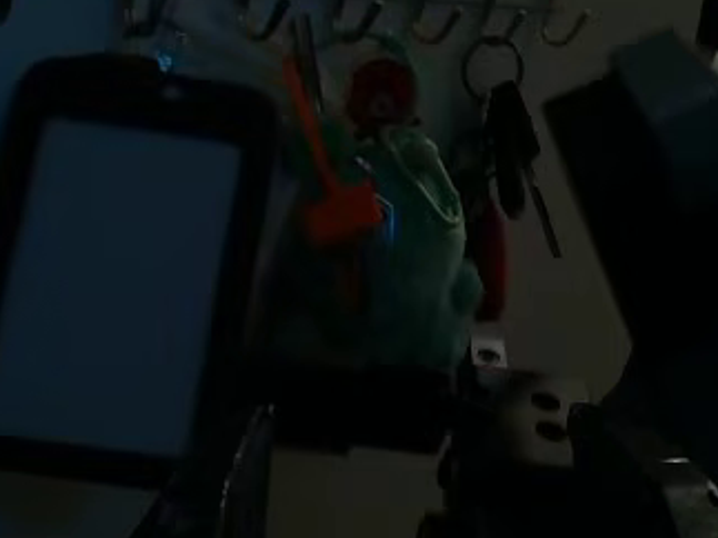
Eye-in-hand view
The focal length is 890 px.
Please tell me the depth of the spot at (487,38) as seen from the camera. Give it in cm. 35.0 centimetres.
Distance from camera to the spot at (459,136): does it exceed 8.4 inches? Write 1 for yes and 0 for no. 1
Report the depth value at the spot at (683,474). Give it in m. 0.087 metres.
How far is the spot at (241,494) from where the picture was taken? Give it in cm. 8.9 centimetres.
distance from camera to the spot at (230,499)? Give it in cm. 8.6 centimetres.
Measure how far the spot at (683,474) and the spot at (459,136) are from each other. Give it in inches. 10.4 inches.
